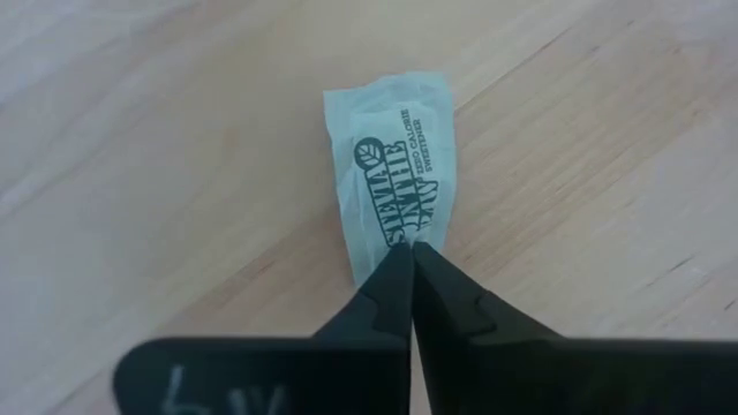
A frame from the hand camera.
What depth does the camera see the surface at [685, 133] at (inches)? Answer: 3.9 inches
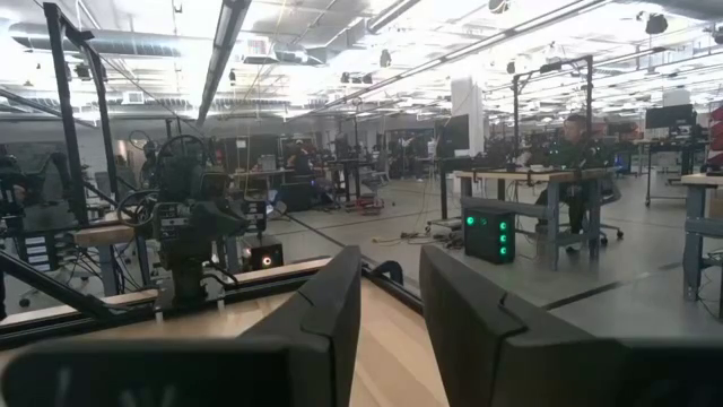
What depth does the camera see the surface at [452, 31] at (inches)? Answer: 217.0 inches
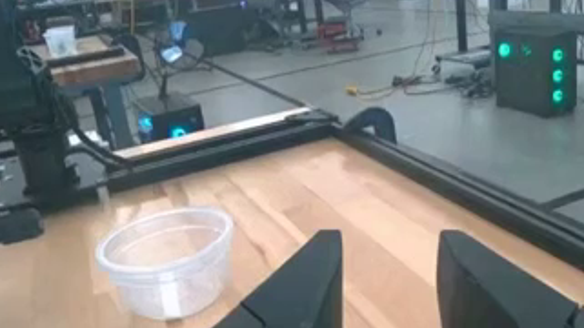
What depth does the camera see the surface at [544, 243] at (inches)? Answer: 18.4 inches
